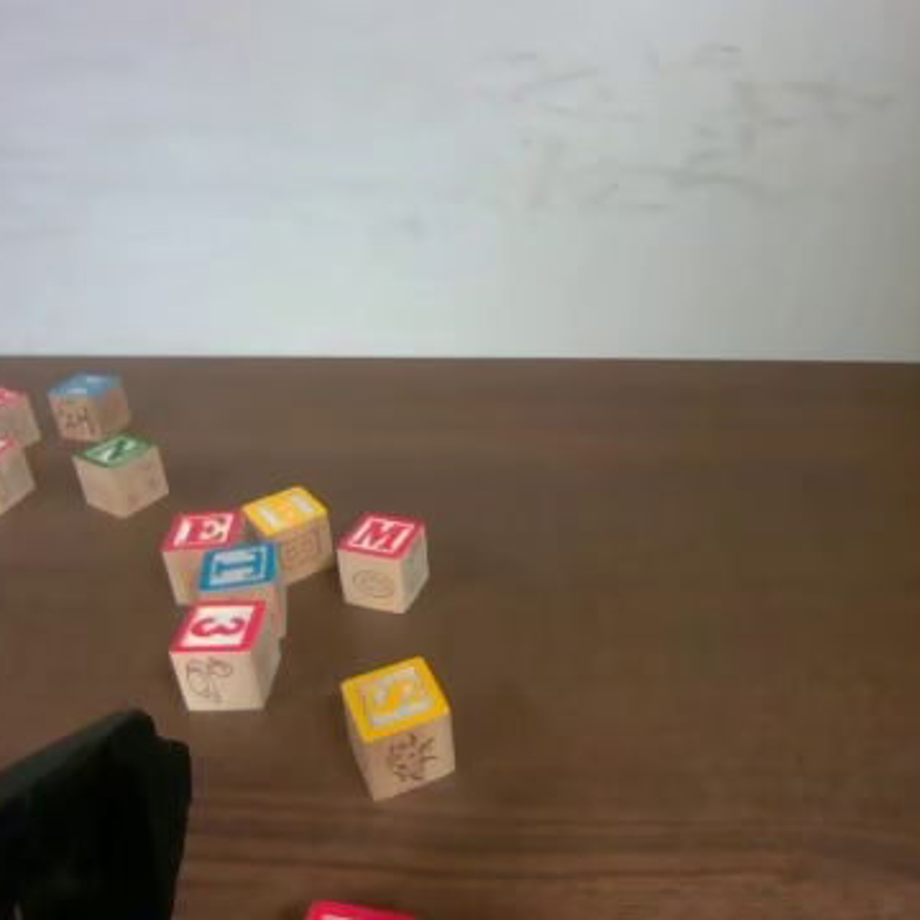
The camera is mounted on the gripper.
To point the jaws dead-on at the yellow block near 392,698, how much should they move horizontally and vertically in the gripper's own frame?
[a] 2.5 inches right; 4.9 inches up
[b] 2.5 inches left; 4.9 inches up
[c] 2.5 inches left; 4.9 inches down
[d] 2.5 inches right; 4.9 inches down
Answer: c
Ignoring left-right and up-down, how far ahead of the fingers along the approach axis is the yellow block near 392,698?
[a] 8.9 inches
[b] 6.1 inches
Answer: b
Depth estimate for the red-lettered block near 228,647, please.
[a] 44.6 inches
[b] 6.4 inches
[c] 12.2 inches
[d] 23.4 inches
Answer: c
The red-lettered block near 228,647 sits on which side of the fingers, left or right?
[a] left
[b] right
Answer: a
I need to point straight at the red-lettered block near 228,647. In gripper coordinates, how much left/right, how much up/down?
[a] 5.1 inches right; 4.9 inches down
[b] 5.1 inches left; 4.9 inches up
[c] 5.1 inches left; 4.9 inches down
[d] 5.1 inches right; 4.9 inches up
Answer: c
